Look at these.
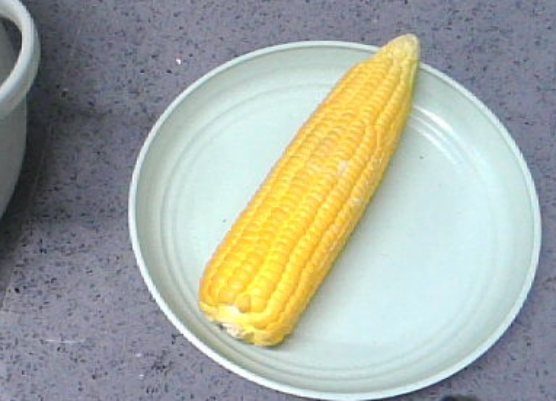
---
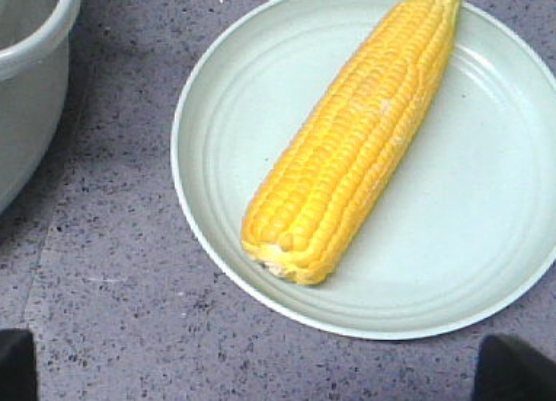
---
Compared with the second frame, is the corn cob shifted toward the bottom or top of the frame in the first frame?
bottom
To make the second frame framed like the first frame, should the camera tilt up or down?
up
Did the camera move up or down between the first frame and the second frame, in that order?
down
